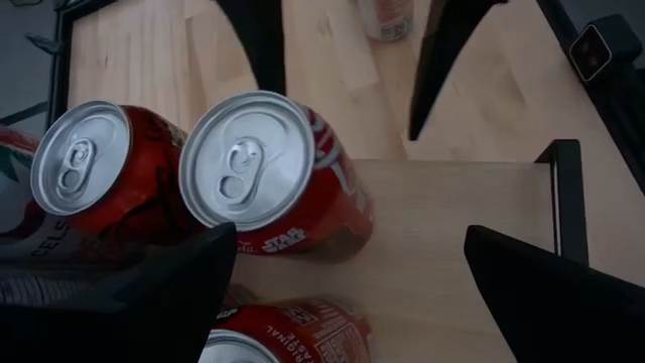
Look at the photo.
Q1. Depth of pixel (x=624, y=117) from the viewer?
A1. Estimated at 322 mm.

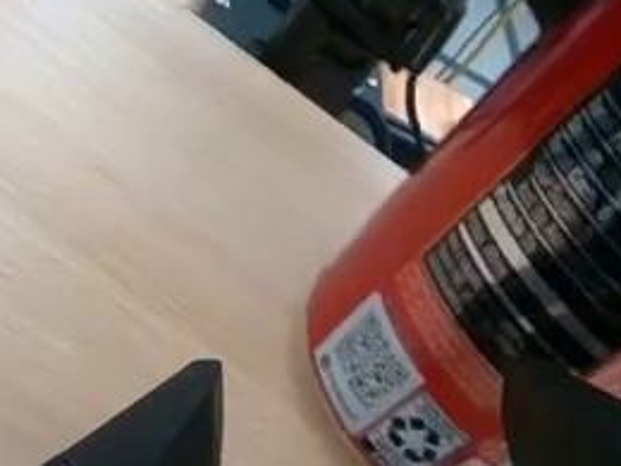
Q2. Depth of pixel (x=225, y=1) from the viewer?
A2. Estimated at 469 mm.

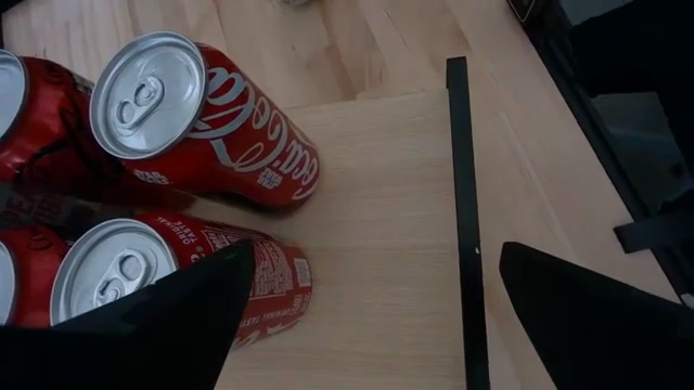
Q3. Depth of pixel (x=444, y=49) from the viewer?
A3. Estimated at 397 mm.

